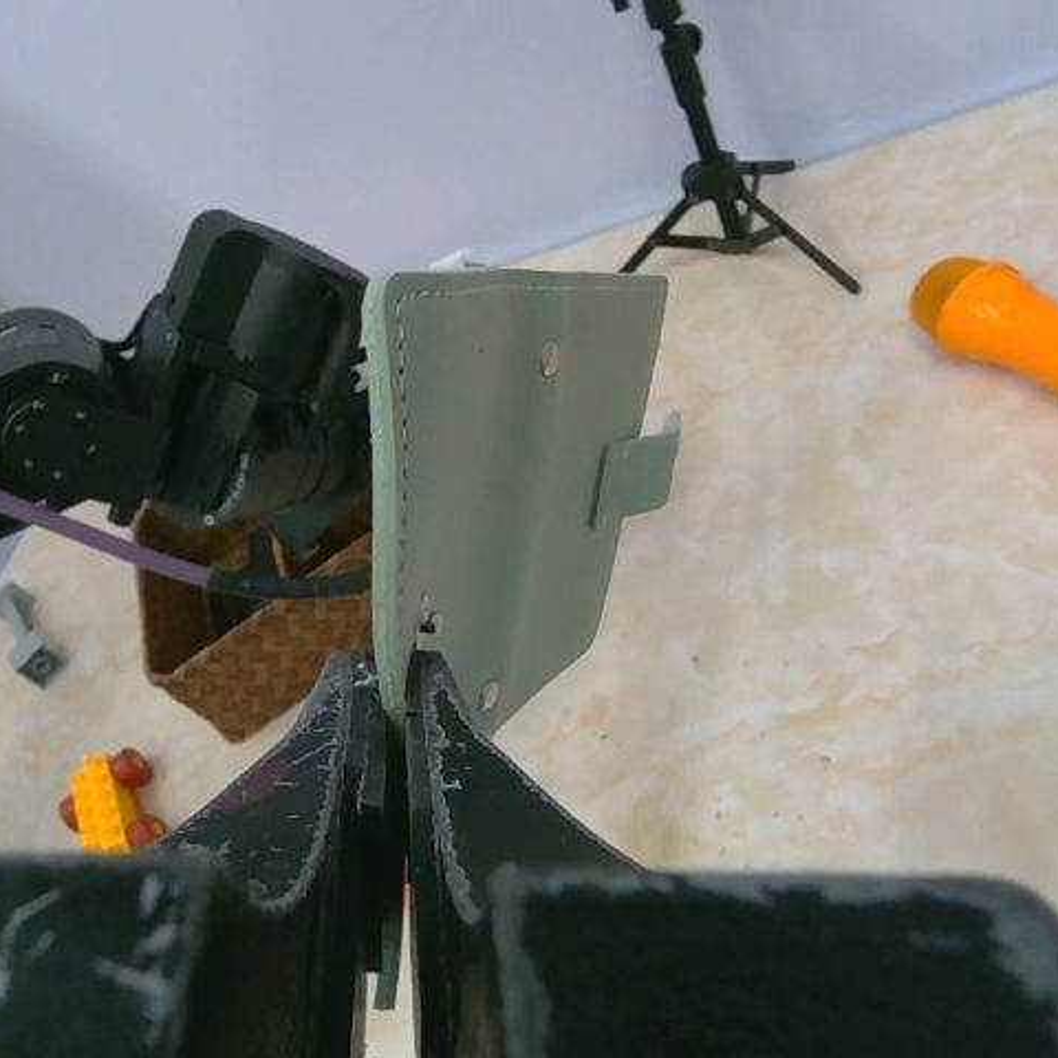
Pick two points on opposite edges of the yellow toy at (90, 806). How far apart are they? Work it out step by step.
Actual span ~ 5.7 cm
Endpoints: (60, 812), (140, 797)
Span in the image = sqrt((140 - 60)**2 + (812 - 797)**2) = 81 px
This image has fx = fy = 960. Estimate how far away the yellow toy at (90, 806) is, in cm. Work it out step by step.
Distance from the camera = focal length * actual span / span in the image = 960 * 5.7 / 81 = 67.6 cm
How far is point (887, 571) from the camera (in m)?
0.457
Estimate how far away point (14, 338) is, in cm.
34.9
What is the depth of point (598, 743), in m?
0.484
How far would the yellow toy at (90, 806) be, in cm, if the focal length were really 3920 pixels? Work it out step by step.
Distance from the camera = focal length * actual span / span in the image = 3920 * 5.7 / 81 = 275.9 cm
